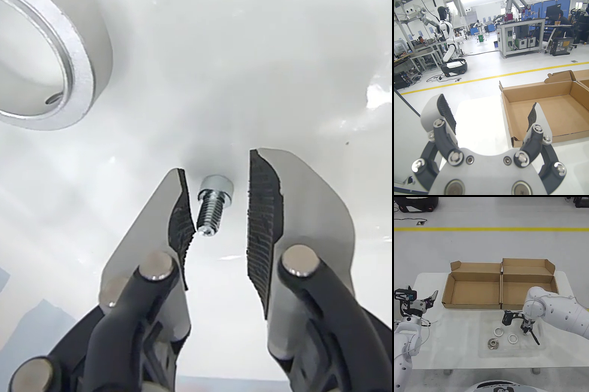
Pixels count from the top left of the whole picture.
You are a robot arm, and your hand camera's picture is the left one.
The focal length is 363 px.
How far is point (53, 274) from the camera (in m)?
0.210
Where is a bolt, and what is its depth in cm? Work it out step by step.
Location: (210, 209)
Edges: (204, 236), (221, 174)
Size in the image = √((221 - 204)² + (236 - 174)²) = 64 px
Physical size ≈ 2.3 cm
Depth = focal length × physical size / size in the image = 363 × 2.3 / 64 = 13.0 cm
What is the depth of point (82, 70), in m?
0.092
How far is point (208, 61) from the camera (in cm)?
10.1
